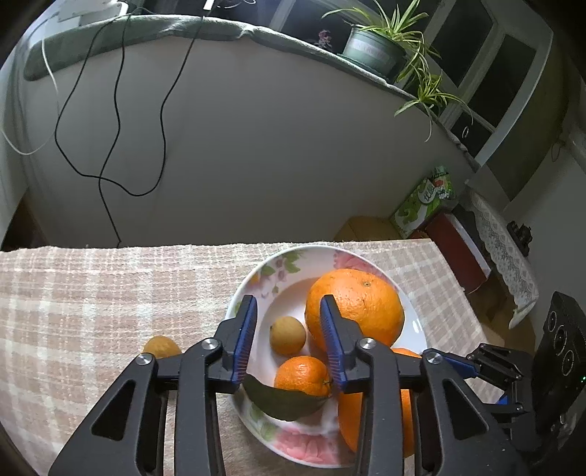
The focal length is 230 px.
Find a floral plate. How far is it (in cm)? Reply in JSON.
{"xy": [256, 282], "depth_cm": 15.2}
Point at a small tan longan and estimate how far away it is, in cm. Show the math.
Location: (288, 336)
Opposite edges: (269, 329), (304, 344)
Size in the image = sqrt((304 - 269)**2 + (344 - 329)**2) = 38 px
Real size ~ 2.5 cm
Distance from the camera = focal length * real size / size in the image = 230 * 2.5 / 38 = 15.1 cm
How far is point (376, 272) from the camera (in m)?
0.20
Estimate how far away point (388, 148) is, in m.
0.54
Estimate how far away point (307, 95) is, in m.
0.36
